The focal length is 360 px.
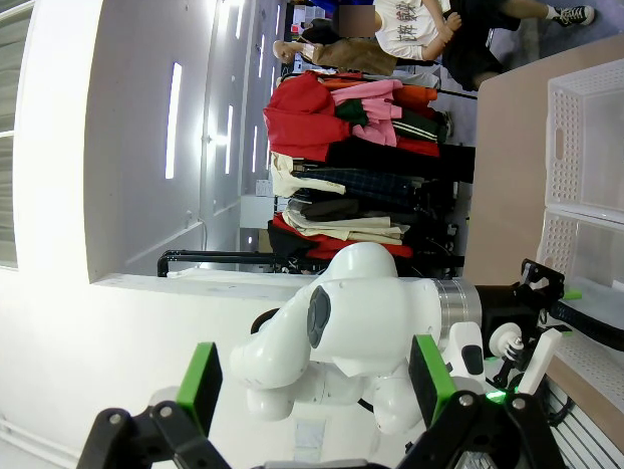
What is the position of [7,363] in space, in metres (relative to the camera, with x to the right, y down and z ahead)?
(-2.240, 0.930, 1.863)

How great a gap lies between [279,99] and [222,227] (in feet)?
10.858

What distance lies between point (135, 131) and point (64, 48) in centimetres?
82.8

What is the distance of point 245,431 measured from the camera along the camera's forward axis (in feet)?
6.539

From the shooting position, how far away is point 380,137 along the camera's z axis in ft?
5.794

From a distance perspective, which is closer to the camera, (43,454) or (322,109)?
(322,109)

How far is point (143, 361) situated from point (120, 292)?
429mm

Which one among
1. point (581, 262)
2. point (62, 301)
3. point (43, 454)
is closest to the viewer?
point (581, 262)

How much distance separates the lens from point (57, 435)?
77.30 inches

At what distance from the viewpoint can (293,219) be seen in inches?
74.70

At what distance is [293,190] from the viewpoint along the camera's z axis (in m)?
1.994

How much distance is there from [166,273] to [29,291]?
95.5 cm

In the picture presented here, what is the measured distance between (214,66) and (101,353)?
330.7 cm

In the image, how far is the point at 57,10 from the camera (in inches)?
59.82

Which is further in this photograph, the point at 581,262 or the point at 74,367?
the point at 74,367

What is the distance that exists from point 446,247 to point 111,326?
2640 mm

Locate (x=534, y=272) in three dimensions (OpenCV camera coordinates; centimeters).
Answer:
(26.6, 4.4, 37.7)

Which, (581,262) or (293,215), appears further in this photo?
(293,215)

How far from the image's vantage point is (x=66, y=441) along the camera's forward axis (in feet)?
6.475

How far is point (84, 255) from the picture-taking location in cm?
178.0

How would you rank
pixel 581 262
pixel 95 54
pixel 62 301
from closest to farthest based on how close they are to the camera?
1. pixel 581 262
2. pixel 95 54
3. pixel 62 301

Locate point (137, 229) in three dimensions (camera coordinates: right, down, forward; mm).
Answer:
(-1287, -42, 2482)

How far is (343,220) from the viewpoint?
76.06 inches
